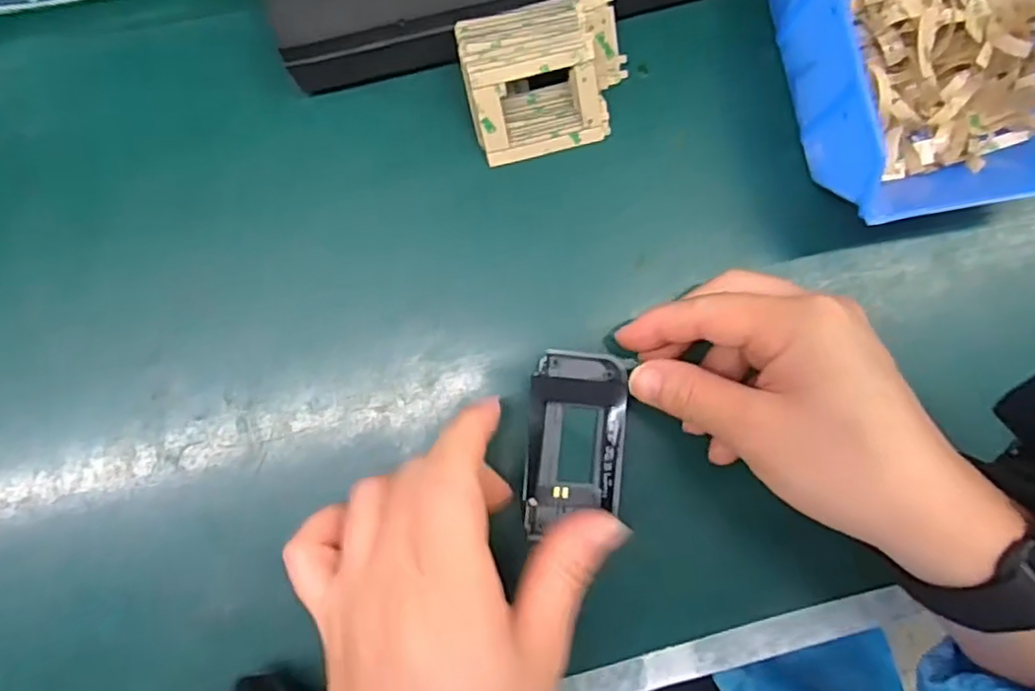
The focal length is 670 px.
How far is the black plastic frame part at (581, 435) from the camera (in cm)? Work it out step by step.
Endpoints: (549, 350), (535, 541)
True span ≈ 7.9 cm
Apparent span = √((549 - 535)² + (541 - 350)²) = 192 px
Distance from the camera = focal length × true span / apparent span = 670 × 7.9 / 192 = 27.6 cm
